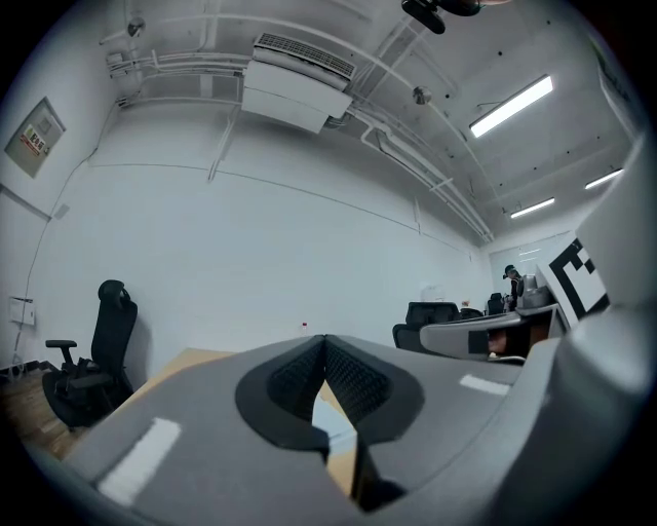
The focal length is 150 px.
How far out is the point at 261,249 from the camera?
1094 mm

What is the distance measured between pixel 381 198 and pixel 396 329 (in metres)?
1.63

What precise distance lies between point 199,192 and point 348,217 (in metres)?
1.35

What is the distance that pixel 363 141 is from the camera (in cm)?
143.7

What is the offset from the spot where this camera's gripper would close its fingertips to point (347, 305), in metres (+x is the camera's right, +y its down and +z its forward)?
(0.174, 0.347, 1.240)

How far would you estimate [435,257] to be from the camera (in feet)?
7.69

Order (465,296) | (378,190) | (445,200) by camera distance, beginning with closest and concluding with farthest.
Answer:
(378,190)
(445,200)
(465,296)

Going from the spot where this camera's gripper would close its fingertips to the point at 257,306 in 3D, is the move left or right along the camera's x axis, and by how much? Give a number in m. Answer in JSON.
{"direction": "left", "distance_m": 0.496}

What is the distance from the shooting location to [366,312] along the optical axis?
1.44 meters

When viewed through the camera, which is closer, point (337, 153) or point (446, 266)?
point (337, 153)

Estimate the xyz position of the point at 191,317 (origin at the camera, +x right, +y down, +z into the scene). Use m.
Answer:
(-0.876, 0.369, 0.778)

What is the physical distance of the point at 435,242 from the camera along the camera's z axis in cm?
245.0

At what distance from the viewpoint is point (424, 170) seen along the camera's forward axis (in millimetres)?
1823

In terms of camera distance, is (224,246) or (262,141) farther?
(262,141)

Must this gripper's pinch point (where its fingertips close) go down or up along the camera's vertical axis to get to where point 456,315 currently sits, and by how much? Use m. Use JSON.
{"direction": "down", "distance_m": 0.272}

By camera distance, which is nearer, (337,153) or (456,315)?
(456,315)

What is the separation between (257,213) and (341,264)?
83.8 cm

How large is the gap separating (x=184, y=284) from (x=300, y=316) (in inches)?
33.45

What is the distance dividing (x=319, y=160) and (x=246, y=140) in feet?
2.61

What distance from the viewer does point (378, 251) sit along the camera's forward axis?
167.1cm

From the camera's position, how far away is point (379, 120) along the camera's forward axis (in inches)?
52.08

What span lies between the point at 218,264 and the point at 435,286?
92.94 inches

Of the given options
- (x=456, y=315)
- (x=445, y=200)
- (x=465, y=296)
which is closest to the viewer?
(x=456, y=315)

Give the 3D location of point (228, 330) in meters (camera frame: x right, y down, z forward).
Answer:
(-0.657, 0.462, 0.880)

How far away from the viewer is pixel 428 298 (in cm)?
180.9

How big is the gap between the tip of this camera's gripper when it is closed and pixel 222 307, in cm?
108.3

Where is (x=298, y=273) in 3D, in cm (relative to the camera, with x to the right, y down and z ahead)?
(-22.7, 10.0, 119.6)
